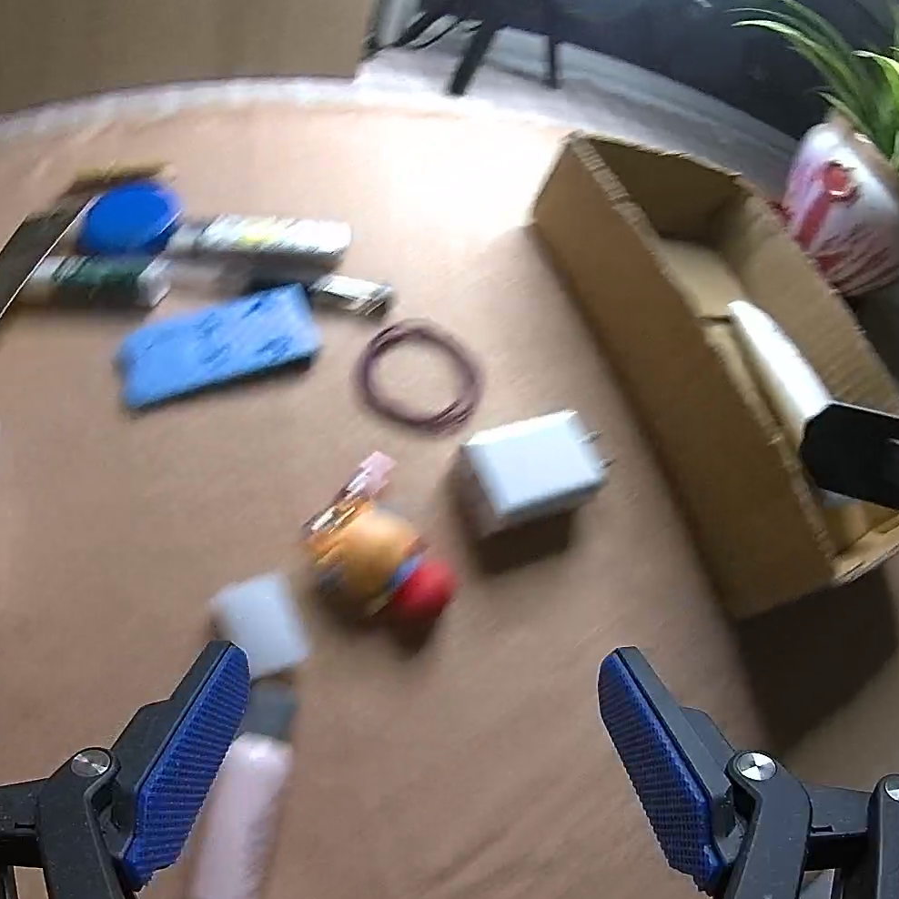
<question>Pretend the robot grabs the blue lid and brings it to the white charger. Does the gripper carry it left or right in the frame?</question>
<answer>right</answer>
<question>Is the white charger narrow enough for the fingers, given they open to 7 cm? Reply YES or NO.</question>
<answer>YES</answer>
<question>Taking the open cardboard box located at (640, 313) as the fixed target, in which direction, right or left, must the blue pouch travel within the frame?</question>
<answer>right</answer>
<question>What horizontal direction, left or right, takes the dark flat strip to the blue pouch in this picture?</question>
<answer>right</answer>
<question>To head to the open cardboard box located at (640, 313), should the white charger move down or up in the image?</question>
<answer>up</answer>
